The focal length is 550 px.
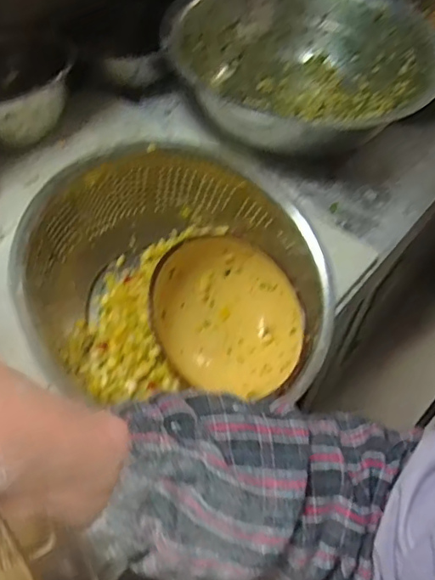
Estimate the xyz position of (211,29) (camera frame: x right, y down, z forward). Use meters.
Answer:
(-0.011, -0.495, 1.055)

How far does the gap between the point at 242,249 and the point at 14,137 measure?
48.1cm

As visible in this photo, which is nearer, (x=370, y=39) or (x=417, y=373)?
(x=370, y=39)

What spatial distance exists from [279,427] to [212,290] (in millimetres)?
357

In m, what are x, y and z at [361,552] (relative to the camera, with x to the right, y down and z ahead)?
(0.074, 0.136, 0.278)

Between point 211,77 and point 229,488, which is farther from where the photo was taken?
point 211,77

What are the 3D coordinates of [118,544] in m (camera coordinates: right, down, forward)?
(-0.047, 0.120, 0.253)

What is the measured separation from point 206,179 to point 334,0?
24.04 inches

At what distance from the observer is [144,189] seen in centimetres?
67.7

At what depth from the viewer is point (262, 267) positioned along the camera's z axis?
621 mm

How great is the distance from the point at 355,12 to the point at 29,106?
0.639 metres

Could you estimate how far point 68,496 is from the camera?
0.783ft

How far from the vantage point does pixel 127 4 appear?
106.7 centimetres

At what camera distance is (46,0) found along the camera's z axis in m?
0.959

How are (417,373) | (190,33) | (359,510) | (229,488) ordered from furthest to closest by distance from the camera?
(417,373) > (190,33) > (359,510) > (229,488)

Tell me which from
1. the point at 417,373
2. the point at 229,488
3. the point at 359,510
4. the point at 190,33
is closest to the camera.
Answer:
the point at 229,488

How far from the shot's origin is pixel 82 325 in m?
0.621

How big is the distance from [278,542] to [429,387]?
5.399ft

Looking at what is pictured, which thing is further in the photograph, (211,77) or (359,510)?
(211,77)

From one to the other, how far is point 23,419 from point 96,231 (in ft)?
1.501

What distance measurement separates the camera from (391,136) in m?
1.025

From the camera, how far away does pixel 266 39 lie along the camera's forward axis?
1.119m

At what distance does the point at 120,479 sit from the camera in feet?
0.782
